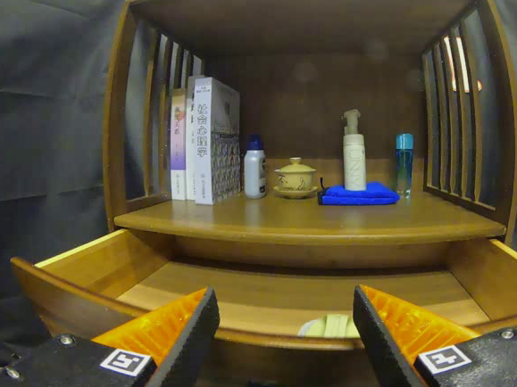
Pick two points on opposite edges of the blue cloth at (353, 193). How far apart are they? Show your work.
Real size ≈ 12.9 cm
Opposite edges: (323, 193), (396, 193)
Size in pixels = 396 − 323 = 73 px
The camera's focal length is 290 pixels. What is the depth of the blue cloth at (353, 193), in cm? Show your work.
Depth = focal length × real size ÷ size in pixels = 290 × 12.9 ÷ 73 = 51.2 cm
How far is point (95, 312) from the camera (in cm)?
15.8
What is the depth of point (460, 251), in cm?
36.1
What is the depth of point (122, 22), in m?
0.340
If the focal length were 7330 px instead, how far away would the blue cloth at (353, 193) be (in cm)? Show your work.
Depth = focal length × real size ÷ size in pixels = 7330 × 12.9 ÷ 73 = 1295.3 cm
